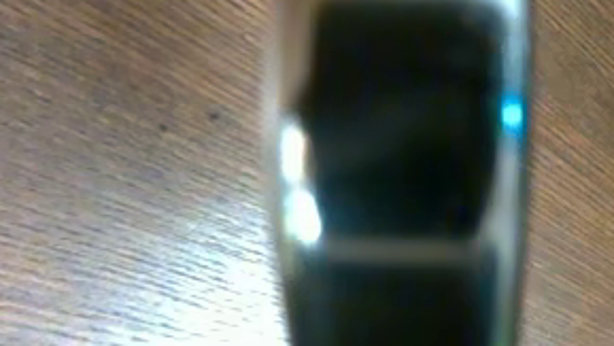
> Can you tell me whether point [7, 20] or point [538, 143] is closer to the camera? Reply in plain English.
Of point [7, 20] and point [538, 143], the one in front from the camera's view is point [7, 20].
> Is point [544, 249] more remote from the camera than point [273, 90]?
Yes.
> Point [521, 306] further away than point [58, 247]?
Yes.
> From this vantage point, how far off is point [109, 221]? Reply in plain English.
Point [109, 221] lies at roughly 17.8 cm from the camera.
> I'm wondering how far point [544, 249] is from point [58, 247]. Reply in plain English.
A straight line from point [58, 247] to point [544, 249] would be 15.0 cm long.
